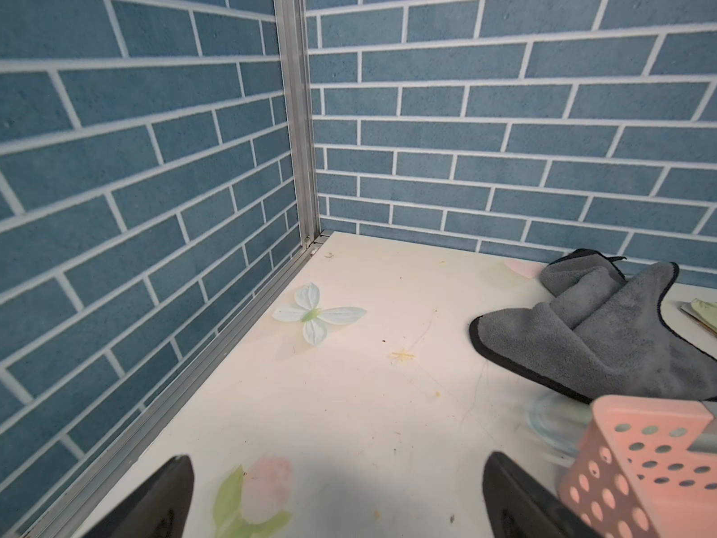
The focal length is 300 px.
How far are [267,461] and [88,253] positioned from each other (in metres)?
0.23

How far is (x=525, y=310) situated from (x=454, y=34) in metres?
0.34

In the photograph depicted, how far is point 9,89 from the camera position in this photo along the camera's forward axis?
0.19m

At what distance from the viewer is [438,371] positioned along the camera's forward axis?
30.8 cm

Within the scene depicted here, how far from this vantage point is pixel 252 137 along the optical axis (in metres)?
0.43

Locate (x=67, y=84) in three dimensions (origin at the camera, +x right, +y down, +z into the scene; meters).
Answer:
(-0.222, -0.131, 0.221)

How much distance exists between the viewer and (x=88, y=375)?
0.852 ft

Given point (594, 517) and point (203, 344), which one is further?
point (203, 344)

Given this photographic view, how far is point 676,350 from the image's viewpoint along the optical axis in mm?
329

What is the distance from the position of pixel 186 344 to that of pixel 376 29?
0.47 meters

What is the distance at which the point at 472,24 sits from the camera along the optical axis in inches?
15.85

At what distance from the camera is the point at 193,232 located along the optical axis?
14.13 inches

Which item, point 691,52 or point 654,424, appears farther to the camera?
point 691,52

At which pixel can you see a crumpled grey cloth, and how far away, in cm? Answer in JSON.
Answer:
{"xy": [604, 330], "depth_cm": 32.1}

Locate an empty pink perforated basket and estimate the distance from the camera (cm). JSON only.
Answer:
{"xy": [660, 446], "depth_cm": 20.1}

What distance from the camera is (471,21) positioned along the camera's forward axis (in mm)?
402

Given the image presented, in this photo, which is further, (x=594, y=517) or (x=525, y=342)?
(x=525, y=342)

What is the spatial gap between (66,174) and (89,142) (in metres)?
0.03

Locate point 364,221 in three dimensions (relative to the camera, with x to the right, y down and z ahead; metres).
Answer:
(0.009, -0.082, 0.587)
